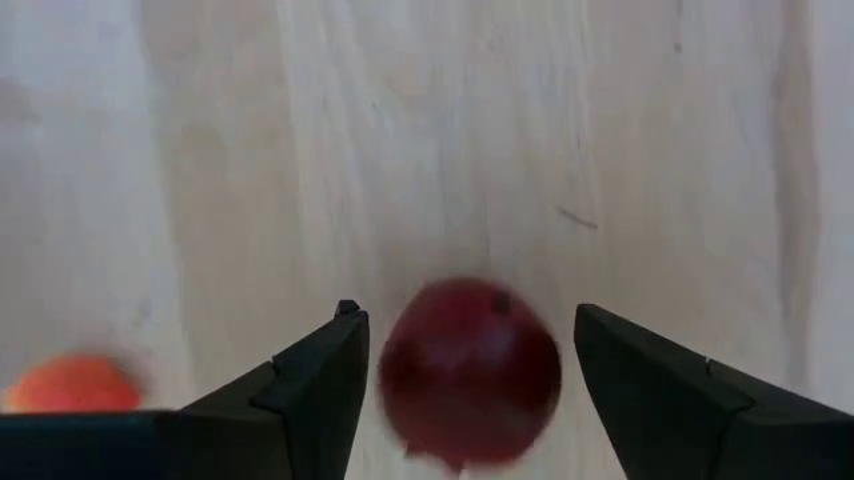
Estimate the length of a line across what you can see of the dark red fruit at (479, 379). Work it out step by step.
Actual span ≈ 4.5 cm
Edge pixels: (385, 342), (554, 408)
Span in pixels = sqrt((554 - 385)^2 + (408 - 342)^2) = 181 px
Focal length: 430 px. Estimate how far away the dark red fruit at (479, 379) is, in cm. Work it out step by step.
Depth = focal length * actual span / span in pixels = 430 * 4.5 / 181 = 10.7 cm
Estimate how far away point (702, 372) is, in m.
0.07
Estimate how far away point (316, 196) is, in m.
0.13
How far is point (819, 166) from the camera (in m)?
0.12
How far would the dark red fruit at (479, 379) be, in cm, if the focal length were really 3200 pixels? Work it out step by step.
Depth = focal length * actual span / span in pixels = 3200 * 4.5 / 181 = 79.6 cm
